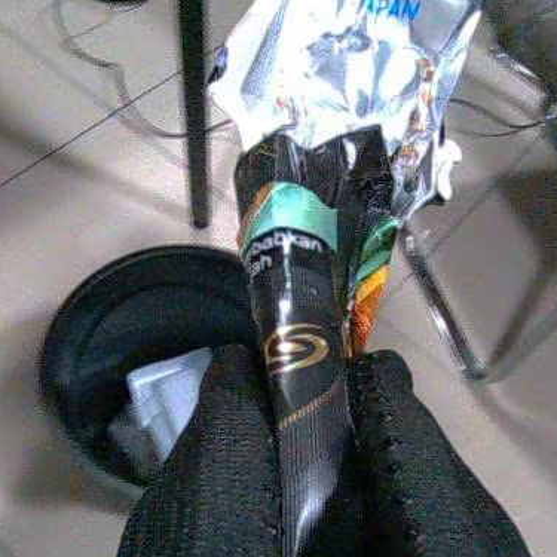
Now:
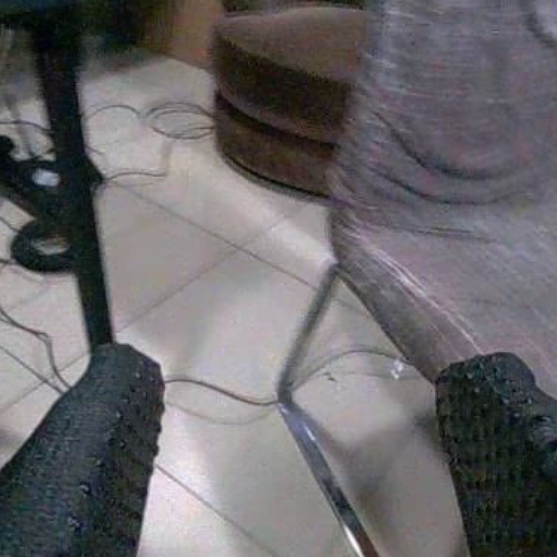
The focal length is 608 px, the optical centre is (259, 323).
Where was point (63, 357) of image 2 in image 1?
[133, 88]
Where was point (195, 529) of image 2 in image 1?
hidden
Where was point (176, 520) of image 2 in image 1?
hidden
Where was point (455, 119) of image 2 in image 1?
out of view
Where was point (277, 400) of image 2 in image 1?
hidden
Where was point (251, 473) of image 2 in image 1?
hidden
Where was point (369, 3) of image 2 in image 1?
out of view
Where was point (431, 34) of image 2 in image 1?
out of view
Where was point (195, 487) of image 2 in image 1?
hidden
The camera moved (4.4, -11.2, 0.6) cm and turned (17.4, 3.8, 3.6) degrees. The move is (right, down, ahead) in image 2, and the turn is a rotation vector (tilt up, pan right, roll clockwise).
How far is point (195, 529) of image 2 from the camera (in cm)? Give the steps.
Match in image 1: hidden, so can't triangulate
Estimated depth ≈ 86.4 cm
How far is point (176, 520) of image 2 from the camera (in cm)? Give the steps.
Match in image 1: hidden, so can't triangulate
Estimated depth ≈ 87.1 cm
